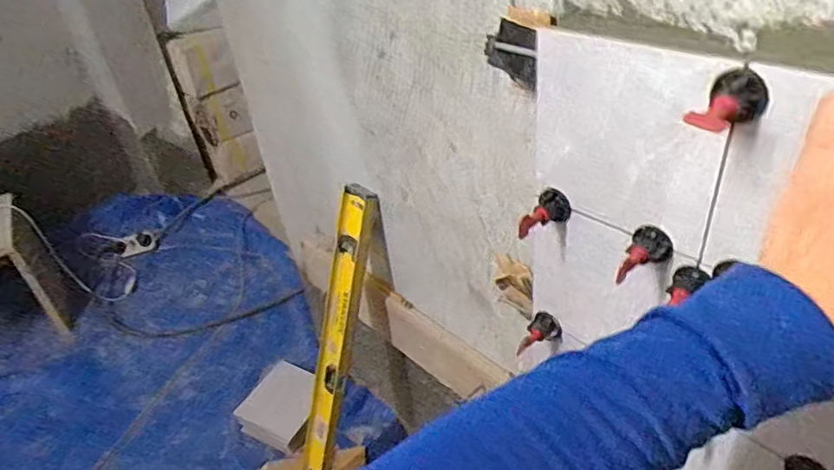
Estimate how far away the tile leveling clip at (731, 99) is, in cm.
33.0
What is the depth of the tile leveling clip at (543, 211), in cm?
47.9
